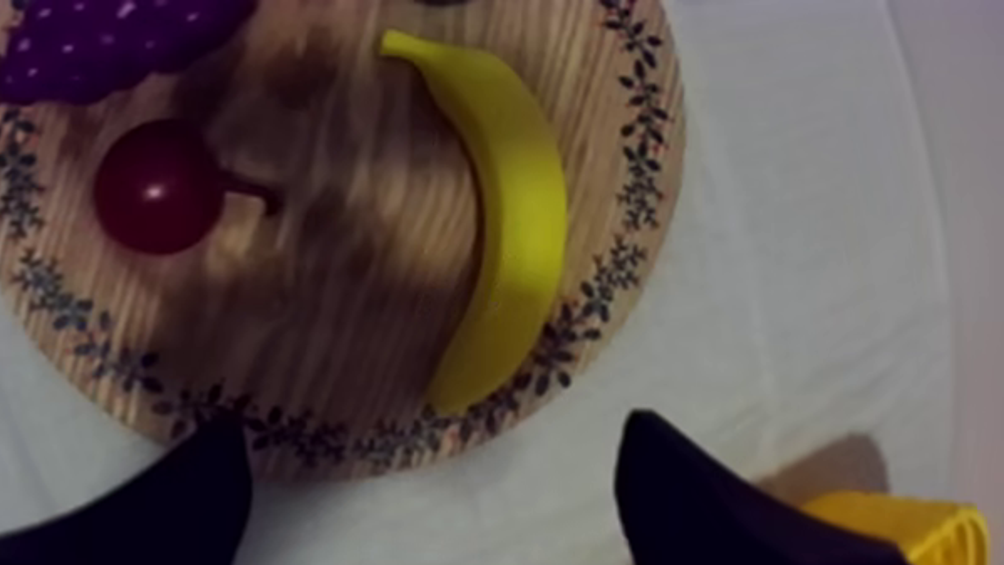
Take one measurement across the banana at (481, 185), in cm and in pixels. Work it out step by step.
Real size: about 12.5 cm
Opposite edges: (464, 50), (507, 379)
Size in pixels = sqrt((507 - 464)^2 + (379 - 50)^2) = 332 px
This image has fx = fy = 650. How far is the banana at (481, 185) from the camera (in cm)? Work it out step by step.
Depth = focal length * real size / size in pixels = 650 * 12.5 / 332 = 24.5 cm
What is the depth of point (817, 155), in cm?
31.1
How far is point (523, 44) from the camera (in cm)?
25.7
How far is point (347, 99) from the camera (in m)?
0.24
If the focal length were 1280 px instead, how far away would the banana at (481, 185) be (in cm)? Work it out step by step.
Depth = focal length * real size / size in pixels = 1280 * 12.5 / 332 = 48.2 cm
